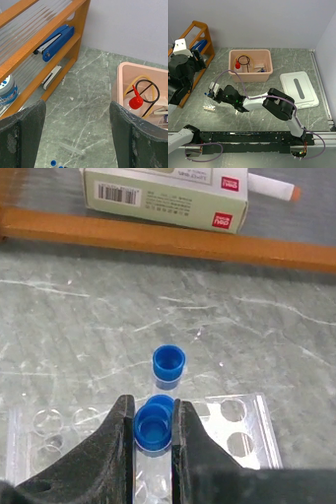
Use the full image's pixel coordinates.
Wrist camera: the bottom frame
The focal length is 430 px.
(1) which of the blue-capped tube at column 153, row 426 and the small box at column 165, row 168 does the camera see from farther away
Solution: Ranking the blue-capped tube at column 153, row 426 and the small box at column 165, row 168 by depth, the farther comes out as the small box.
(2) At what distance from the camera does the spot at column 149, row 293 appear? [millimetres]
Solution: The spot at column 149, row 293 lies at roughly 305 millimetres from the camera.
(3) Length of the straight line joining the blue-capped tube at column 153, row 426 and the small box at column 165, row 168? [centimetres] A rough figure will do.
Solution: Between the blue-capped tube at column 153, row 426 and the small box at column 165, row 168, the distance is 22 centimetres.
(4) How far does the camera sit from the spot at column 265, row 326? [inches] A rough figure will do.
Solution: The range from the camera to the spot at column 265, row 326 is 12 inches.
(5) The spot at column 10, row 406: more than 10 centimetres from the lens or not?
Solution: Yes
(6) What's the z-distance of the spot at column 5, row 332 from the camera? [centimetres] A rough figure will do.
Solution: The depth of the spot at column 5, row 332 is 27 centimetres.
